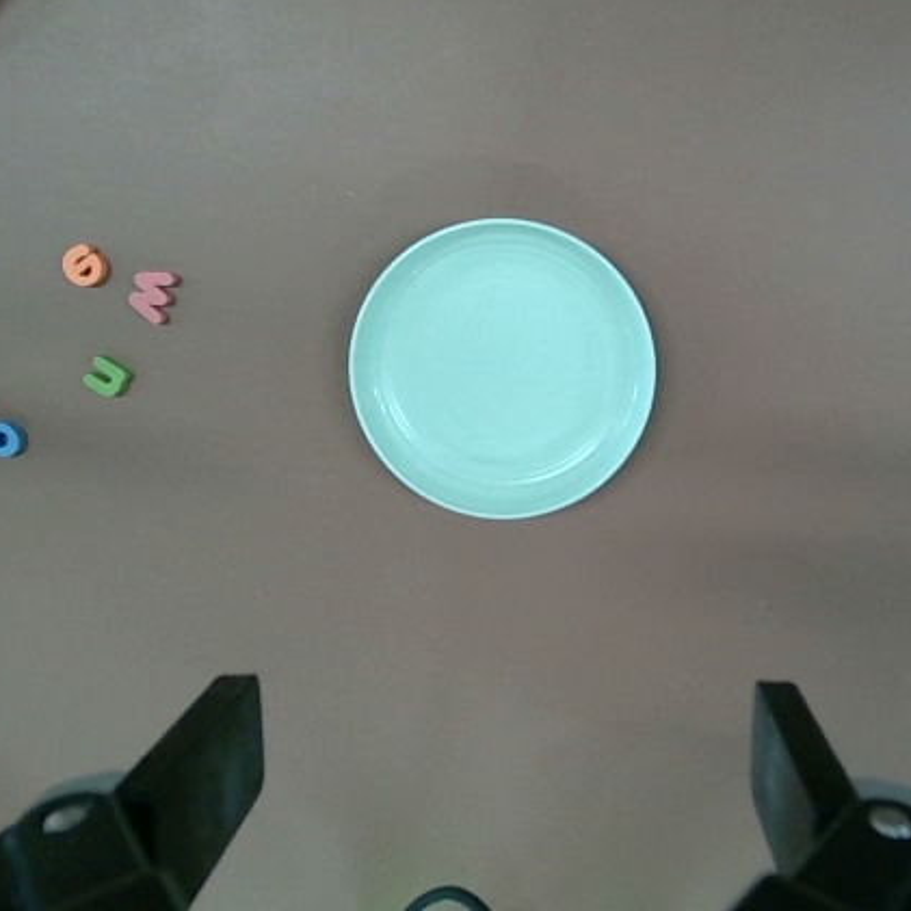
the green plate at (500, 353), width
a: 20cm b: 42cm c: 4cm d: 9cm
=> a
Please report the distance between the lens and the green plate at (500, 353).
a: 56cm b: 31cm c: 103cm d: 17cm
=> a
